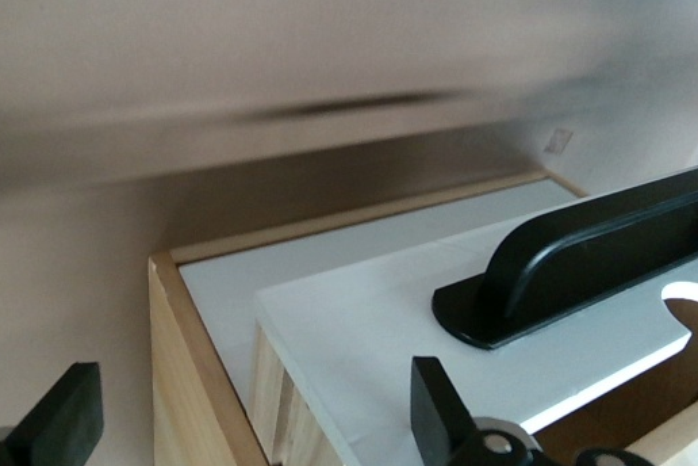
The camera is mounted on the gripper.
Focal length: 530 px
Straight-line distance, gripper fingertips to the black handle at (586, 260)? About 14.9 cm.
